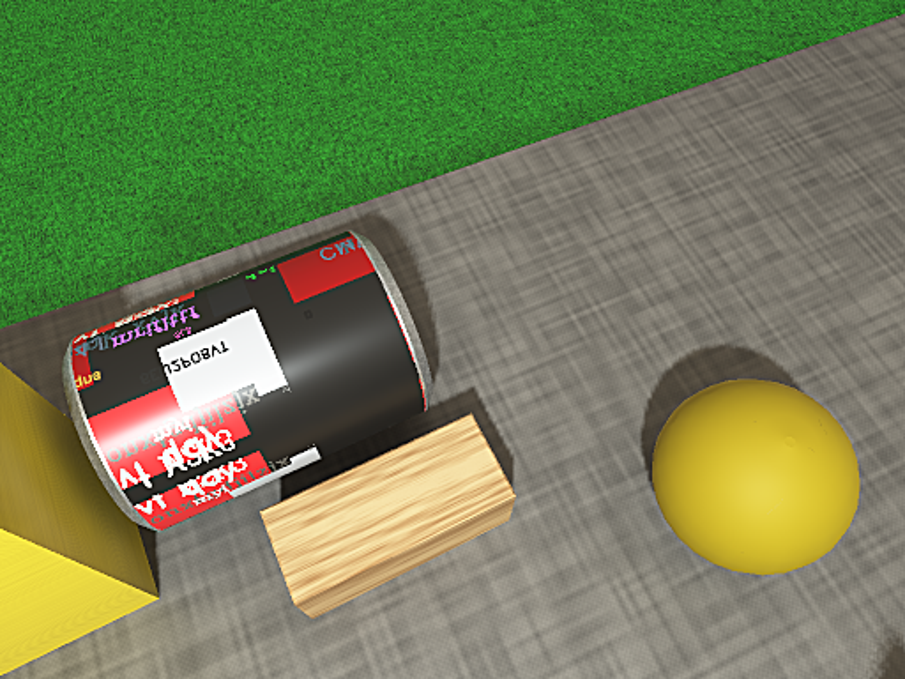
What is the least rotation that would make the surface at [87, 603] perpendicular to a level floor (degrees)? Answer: 0
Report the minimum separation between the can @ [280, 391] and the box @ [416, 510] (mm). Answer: 10
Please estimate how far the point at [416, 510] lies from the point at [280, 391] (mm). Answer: 61
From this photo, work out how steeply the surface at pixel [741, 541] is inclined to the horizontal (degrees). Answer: 64
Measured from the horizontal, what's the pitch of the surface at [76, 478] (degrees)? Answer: 90
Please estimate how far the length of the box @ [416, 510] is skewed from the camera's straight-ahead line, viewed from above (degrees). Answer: 63
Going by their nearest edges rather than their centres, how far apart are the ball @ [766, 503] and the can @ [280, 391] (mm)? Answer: 82
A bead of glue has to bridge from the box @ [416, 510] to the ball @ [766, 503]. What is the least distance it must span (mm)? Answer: 50
